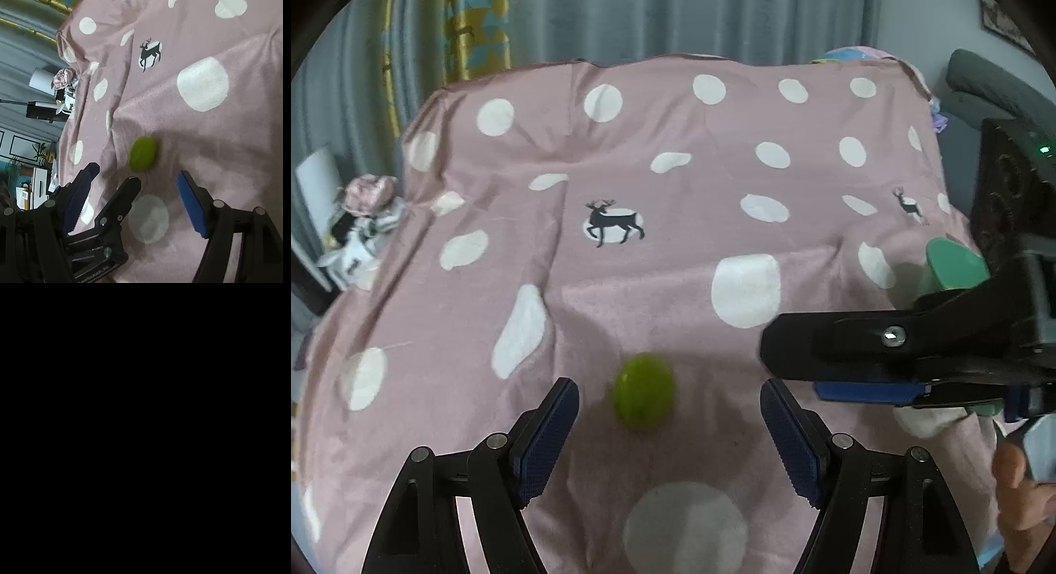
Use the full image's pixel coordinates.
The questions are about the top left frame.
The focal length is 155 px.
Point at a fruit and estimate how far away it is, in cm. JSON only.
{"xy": [142, 154], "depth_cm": 19.8}
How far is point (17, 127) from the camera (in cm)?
178.1
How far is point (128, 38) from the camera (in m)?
0.393
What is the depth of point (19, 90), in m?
1.198
